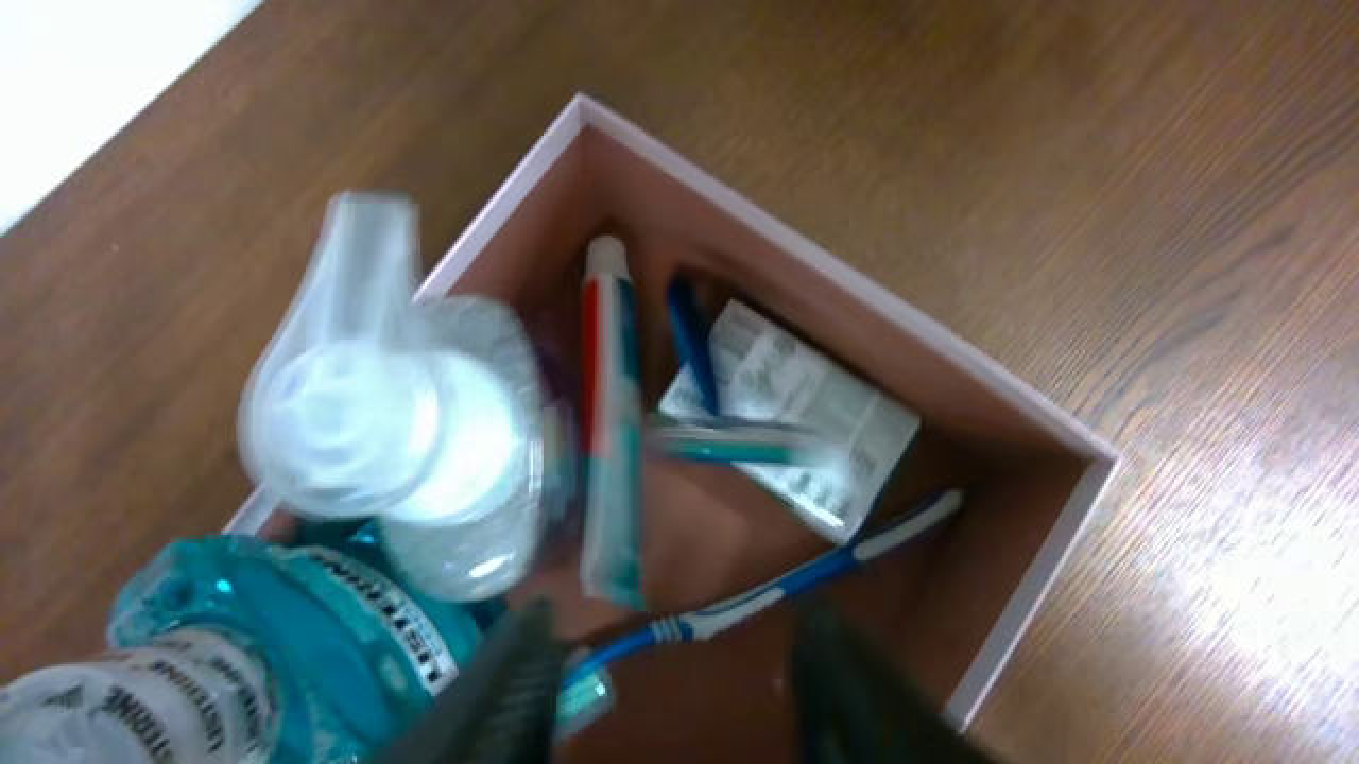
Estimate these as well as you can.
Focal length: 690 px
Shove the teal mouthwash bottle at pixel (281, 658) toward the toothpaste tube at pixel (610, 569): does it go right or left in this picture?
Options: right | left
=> right
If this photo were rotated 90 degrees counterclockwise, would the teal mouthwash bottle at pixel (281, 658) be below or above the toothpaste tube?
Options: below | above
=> below
